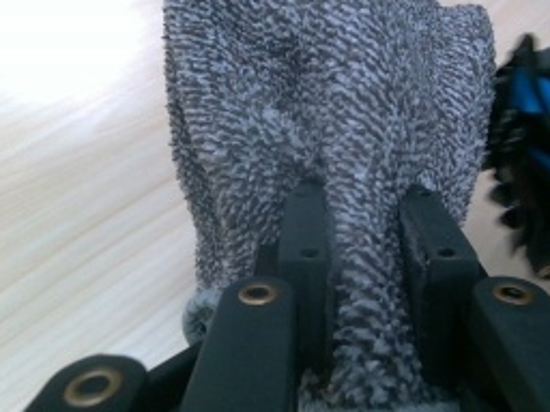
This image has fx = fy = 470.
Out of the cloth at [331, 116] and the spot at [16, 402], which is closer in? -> The cloth at [331, 116]
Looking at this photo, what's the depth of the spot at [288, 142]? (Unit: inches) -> Around 4.2 inches
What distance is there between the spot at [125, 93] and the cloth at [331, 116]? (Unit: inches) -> Around 8.2 inches
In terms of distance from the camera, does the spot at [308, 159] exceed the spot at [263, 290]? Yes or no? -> Yes
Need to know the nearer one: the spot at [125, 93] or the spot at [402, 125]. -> The spot at [402, 125]
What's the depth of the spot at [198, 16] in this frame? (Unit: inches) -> Around 4.4 inches
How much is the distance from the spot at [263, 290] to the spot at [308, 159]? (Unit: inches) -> Around 1.6 inches
